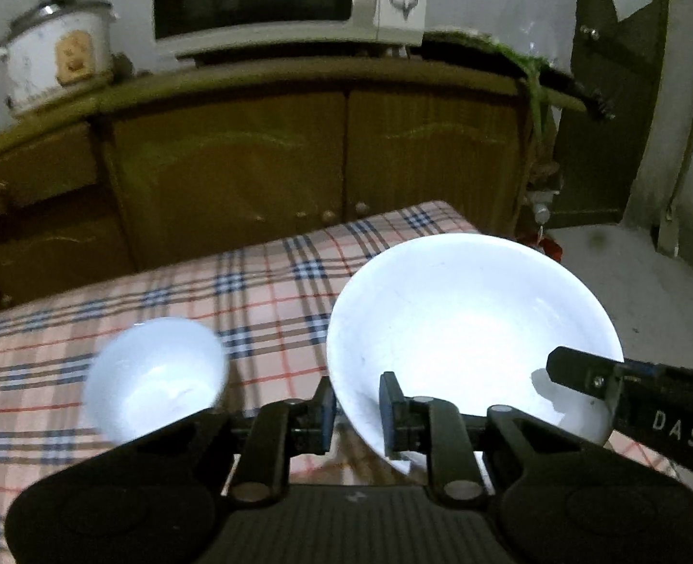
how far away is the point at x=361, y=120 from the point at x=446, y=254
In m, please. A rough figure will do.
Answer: 0.39
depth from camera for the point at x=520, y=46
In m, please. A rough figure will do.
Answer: 0.77
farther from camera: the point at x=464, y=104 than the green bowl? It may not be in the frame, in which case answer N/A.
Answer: N/A
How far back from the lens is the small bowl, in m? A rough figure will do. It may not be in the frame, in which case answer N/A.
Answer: 0.28
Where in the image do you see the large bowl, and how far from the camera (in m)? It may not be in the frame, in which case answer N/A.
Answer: x=472, y=330, 0.19 metres
